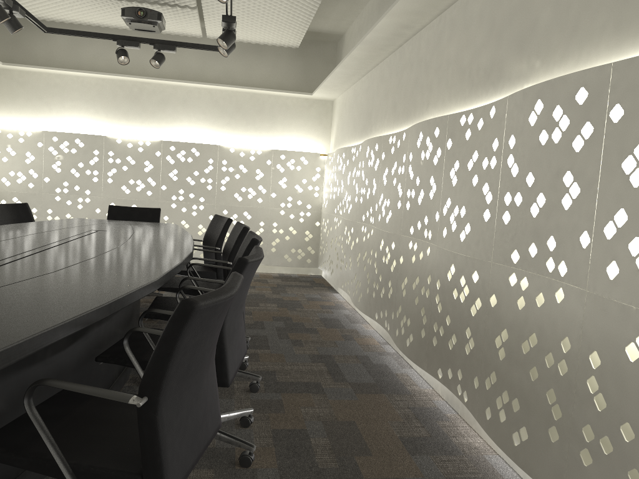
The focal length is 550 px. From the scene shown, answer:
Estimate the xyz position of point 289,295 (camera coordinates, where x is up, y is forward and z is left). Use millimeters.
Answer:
(-521, 5161, 276)

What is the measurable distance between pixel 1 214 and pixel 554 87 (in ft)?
11.5

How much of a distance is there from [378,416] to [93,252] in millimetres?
1449

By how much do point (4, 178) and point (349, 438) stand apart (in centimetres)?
521

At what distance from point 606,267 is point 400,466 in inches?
41.0

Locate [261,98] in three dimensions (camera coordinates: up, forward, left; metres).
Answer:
(1.58, 6.20, 0.65)

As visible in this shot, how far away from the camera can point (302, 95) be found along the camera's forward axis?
6.12 m

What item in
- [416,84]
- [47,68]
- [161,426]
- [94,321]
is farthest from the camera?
[47,68]

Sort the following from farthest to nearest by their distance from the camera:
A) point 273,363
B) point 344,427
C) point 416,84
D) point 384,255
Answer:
1. point 384,255
2. point 416,84
3. point 273,363
4. point 344,427

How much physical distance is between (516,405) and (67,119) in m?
5.47

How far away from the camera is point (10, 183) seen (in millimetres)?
5733

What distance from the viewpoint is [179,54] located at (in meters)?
6.02

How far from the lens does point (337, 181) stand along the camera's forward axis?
5.48 meters

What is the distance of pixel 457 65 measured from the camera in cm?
283

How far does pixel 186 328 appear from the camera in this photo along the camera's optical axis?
1.13 metres

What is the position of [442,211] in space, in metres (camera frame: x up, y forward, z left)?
(0.14, 2.74, -0.61)

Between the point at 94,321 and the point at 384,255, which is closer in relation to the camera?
the point at 94,321

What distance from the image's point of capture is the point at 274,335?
3.73 metres

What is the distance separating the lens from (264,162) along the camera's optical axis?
614 centimetres

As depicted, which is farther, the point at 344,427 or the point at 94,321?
the point at 344,427

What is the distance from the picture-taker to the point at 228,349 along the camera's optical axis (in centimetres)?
189

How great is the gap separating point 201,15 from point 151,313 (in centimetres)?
406

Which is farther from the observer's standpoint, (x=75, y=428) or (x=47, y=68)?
(x=47, y=68)
